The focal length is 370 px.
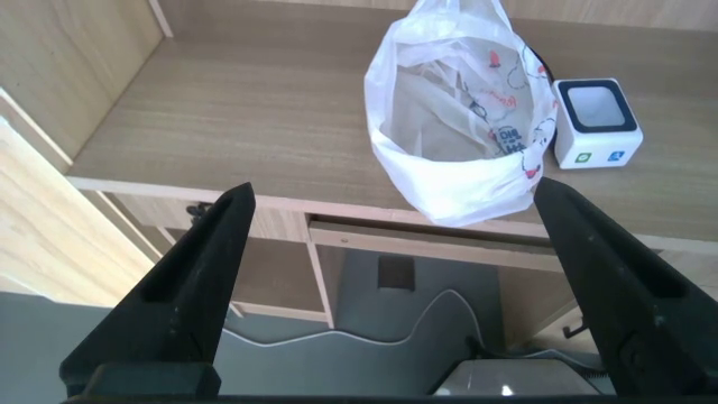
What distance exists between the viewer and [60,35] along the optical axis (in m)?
0.460

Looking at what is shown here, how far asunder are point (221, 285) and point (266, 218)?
1.483ft

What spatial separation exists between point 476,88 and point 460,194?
26.6cm

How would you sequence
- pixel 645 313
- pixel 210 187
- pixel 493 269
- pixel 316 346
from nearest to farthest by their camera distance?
pixel 645 313 < pixel 210 187 < pixel 316 346 < pixel 493 269

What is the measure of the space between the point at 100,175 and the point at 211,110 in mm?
173

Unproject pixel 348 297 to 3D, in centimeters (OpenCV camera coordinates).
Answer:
(-3.3, 26.7, 112.2)

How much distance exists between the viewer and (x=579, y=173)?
49.6cm

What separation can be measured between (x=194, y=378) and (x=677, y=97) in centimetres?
78.3

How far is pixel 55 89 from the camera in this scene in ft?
1.515

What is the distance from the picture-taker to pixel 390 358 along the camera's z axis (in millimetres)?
1028

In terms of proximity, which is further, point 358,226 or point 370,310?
point 370,310

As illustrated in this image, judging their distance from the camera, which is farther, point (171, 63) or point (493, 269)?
point (493, 269)

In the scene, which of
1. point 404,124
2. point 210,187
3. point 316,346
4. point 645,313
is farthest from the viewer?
point 316,346

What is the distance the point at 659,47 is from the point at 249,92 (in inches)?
28.84

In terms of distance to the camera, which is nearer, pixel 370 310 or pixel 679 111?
pixel 679 111

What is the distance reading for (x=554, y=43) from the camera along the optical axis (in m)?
0.666

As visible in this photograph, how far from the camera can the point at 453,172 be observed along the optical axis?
36.7cm

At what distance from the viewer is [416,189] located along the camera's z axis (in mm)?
388

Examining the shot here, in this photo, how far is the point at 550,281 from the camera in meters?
0.807

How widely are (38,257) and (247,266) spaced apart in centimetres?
46.2

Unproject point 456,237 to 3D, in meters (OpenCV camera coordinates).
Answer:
(0.147, 0.042, 0.560)

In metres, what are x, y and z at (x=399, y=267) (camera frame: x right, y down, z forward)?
(0.130, 0.183, 1.172)

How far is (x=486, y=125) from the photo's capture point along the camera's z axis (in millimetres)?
535
